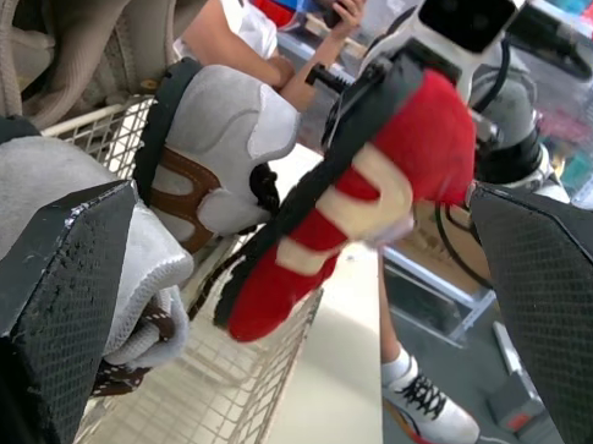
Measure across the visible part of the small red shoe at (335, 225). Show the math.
Physical size ≈ 15.1 cm
Opposite edges: (229, 332), (460, 100)
Apparent size = √((460 − 229)² + (332 − 100)²) = 327 px
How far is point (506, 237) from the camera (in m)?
0.090
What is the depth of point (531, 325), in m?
0.081
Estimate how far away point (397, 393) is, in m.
0.953
